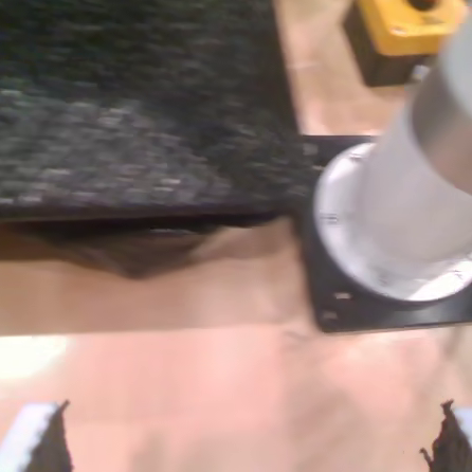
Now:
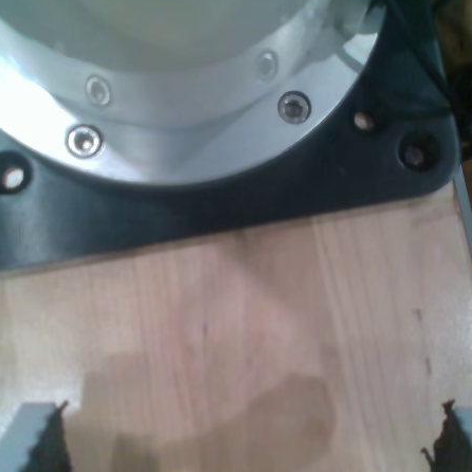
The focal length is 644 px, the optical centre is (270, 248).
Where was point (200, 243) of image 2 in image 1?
[412, 330]
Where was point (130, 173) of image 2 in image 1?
[397, 295]
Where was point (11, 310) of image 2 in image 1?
[339, 349]
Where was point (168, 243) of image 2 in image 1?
[400, 329]
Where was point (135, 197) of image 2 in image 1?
[399, 304]
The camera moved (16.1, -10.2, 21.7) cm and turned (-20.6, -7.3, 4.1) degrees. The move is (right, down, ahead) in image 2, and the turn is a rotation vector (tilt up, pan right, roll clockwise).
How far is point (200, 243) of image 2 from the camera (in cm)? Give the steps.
Same point in image 1: (412, 330)
Lens distortion: small
Without the rotation = (412, 330) rotated by (20.6, 7.3, -4.1) degrees = (503, 79)
Shift in x = 503 - 200 = 303 px
Pixels from centre = 503 - 270 = 233 px
Depth = (focal length * move right - pixels from centre * move ahead) / shift = (644 * 16.1 - 233 * 21.7) / 303 = (10368.4 - 5056.1) / 303 = 5312.3 / 303 = 17.5 cm
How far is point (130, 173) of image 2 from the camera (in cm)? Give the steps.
Same point in image 1: (397, 295)
Lens distortion: small
Without the rotation = (397, 295) rotated by (20.6, 7.3, -4.1) degrees = (488, 42)
Shift in x = 488 - 130 = 358 px
Pixels from centre = 488 - 270 = 218 px
Depth = (focal length * move right - pixels from centre * move ahead) / shift = (644 * 16.1 - 218 * 21.7) / 358 = (10368.4 - 4730.6) / 358 = 5637.8 / 358 = 15.7 cm
